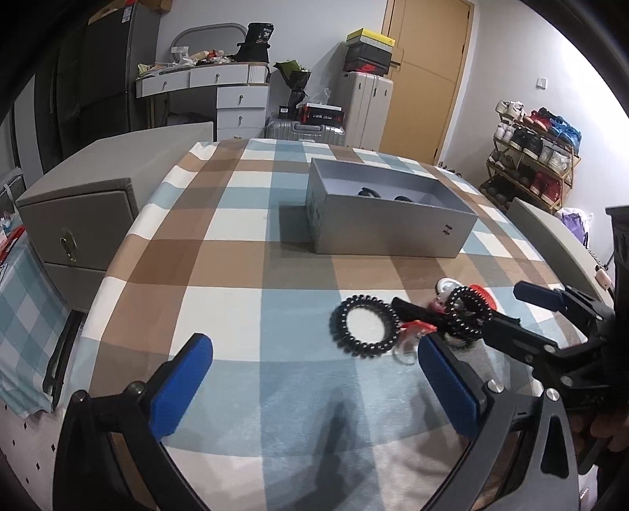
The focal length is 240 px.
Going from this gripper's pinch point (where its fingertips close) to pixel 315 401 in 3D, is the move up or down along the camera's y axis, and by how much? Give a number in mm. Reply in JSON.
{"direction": "down", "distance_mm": 46}

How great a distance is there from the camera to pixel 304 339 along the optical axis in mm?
163

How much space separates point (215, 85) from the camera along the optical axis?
1125 mm

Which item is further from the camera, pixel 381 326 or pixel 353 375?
pixel 381 326

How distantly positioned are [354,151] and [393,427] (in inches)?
22.51

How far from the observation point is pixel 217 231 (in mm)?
238

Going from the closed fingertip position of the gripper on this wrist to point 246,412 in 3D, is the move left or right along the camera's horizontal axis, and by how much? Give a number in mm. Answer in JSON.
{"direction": "left", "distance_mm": 40}

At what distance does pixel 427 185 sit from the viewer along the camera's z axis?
0.970 feet

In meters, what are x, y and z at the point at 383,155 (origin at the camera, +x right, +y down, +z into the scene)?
(0.178, -0.291, 0.560)

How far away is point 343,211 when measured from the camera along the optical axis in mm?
202

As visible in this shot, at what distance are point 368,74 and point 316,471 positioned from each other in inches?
71.19

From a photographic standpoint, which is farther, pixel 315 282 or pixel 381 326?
pixel 315 282

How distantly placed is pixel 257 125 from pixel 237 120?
5.66 inches

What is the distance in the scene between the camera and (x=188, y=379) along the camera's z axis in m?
0.078

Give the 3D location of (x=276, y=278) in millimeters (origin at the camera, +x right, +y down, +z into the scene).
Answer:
(-33, 8, 202)

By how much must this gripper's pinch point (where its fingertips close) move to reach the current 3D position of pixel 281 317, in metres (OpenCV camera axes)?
(-0.024, 0.001, 0.043)

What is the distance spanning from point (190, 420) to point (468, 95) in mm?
2808

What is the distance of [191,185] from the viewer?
0.311 m

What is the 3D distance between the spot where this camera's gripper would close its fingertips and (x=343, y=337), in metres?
0.043

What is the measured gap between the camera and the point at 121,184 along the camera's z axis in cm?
22.7

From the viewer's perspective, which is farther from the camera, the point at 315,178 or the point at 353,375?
the point at 315,178

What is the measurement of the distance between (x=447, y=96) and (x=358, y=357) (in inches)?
104.06

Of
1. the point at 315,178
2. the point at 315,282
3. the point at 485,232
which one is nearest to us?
the point at 315,282

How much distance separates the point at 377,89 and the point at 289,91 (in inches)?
28.40

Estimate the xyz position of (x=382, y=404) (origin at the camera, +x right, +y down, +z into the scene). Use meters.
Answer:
(0.043, 0.087, 0.133)

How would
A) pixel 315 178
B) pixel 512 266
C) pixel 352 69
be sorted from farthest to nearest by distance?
pixel 352 69
pixel 512 266
pixel 315 178

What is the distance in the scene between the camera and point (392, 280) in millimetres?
220
